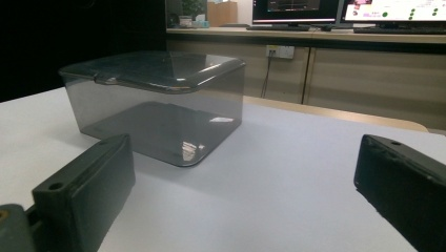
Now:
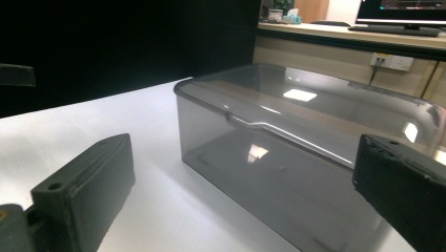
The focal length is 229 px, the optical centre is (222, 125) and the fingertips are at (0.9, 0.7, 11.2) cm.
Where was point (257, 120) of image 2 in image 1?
[113, 76]
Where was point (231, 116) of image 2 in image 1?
[97, 78]
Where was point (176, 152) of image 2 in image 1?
[76, 129]
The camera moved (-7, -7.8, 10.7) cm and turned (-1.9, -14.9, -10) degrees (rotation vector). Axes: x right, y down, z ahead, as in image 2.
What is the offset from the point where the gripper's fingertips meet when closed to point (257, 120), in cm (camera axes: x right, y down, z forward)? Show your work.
Match in image 1: (113, 76)
Lens distortion: small
With the camera's turn undone = (113, 76) rotated by (1.9, 14.9, 10) degrees = (188, 60)
Shift in x = 188 − 257 = -69 px
Pixels from centre = 188 − 222 = -34 px
Depth = (focal length × move right − pixels from centre × move ahead) ÷ shift = (229 × (-7) − (-34) × 10.7) ÷ (-69) = (-1603 − (-363.8)) ÷ (-69) = -1239.2 ÷ (-69) = 18.0 cm
Right of the camera = (x − centre x) × depth ÷ focal length = (257 − 222) × 18.0 ÷ 229 = 2.8 cm
Down from the camera = (y − centre y) × depth ÷ focal length = (120 − 125) × 18.0 ÷ 229 = -0.4 cm
From the fingertips = (right, down, depth) − fingertips = (2.8, -0.4, 18.0) − (0.9, 0.7, 11.2) = (1.9, -1.1, 6.8) cm
Is that point where the fingertips would close? no
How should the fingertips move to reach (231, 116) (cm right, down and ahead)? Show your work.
Match in image 1: (97, 78)
Lens distortion: small
With the camera's turn undone = (97, 78) rotated by (1.9, 14.9, 10) degrees = (175, 60)
Shift in x = 175 − 231 = -56 px
Pixels from centre = 175 − 222 = -47 px
Depth = (focal length × move right − pixels from centre × move ahead) ÷ shift = (229 × (-7) − (-47) × 10.7) ÷ (-56) = (-1603 − (-502.9)) ÷ (-56) = -1100.1 ÷ (-56) = 19.6 cm
Right of the camera = (x − centre x) × depth ÷ focal length = (231 − 222) × 19.6 ÷ 229 = 0.8 cm
Down from the camera = (y − centre y) × depth ÷ focal length = (116 − 125) × 19.6 ÷ 229 = -0.8 cm
From the fingertips = (right, down, depth) − fingertips = (0.8, -0.8, 19.6) − (0.9, 0.7, 11.2) = (-0.1, -1.5, 8.4) cm
Is that point where the fingertips would close? no
